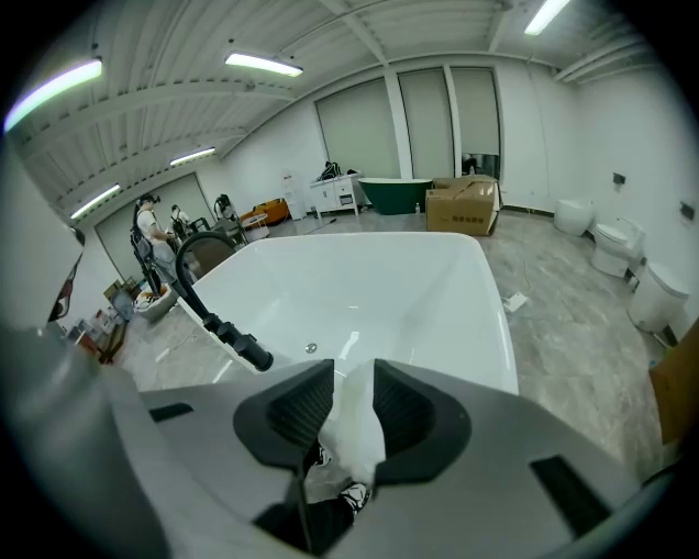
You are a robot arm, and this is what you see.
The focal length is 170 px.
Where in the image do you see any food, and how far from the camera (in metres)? no food in view
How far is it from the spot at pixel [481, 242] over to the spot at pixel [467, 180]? around 0.70 m
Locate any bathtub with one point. [362, 283]
